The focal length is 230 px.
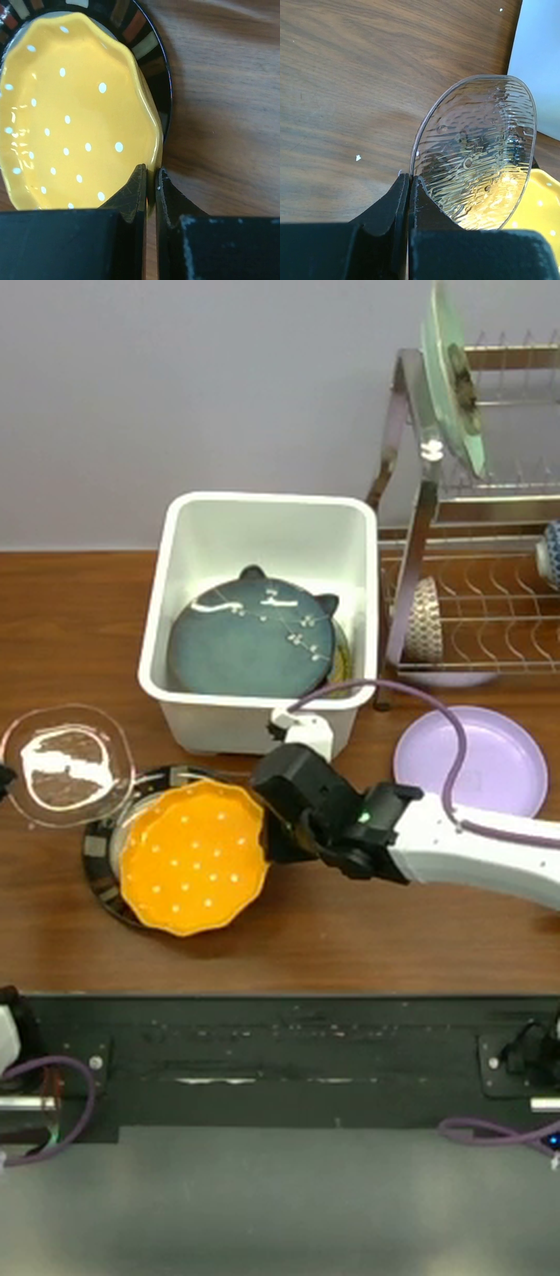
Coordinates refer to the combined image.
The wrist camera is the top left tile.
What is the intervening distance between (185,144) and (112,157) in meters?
0.072

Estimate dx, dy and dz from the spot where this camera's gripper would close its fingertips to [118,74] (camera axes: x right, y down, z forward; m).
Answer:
(-0.023, -0.067, 0.019)

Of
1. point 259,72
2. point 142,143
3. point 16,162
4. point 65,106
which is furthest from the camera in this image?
point 16,162

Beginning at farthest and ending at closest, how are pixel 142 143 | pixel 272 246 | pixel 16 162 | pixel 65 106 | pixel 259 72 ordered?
pixel 16 162, pixel 65 106, pixel 259 72, pixel 142 143, pixel 272 246

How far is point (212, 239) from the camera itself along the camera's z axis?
0.031 m

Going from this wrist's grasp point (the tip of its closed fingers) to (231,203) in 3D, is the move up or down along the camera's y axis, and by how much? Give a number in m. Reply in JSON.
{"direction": "down", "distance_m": 0.038}

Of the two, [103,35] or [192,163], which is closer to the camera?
[103,35]

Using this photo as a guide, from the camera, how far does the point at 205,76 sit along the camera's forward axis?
0.642ft

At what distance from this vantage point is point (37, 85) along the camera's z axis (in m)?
0.213

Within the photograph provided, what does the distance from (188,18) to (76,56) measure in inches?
3.91

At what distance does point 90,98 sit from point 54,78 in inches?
1.69

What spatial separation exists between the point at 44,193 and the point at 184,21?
0.200m

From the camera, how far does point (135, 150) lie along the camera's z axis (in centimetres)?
16.4

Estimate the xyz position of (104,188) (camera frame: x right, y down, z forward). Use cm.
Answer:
(-2.8, 3.8, 18.4)

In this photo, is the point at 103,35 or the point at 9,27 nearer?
the point at 103,35

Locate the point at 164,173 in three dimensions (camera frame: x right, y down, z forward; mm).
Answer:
(14, 19, 127)

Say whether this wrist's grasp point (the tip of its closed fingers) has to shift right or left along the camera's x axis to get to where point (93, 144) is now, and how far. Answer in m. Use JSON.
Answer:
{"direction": "left", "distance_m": 0.045}

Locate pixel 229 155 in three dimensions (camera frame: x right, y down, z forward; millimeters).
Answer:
(80, 14, 200)

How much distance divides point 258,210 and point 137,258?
177 mm

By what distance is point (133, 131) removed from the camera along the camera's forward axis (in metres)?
0.164

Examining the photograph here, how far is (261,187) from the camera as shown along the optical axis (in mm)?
195

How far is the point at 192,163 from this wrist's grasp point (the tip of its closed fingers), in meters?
0.076

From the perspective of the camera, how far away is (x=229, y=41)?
0.185m

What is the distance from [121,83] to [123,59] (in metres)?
0.017

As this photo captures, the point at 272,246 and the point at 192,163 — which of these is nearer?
the point at 272,246

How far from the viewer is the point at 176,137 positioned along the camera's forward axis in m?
0.213

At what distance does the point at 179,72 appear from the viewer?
0.665ft
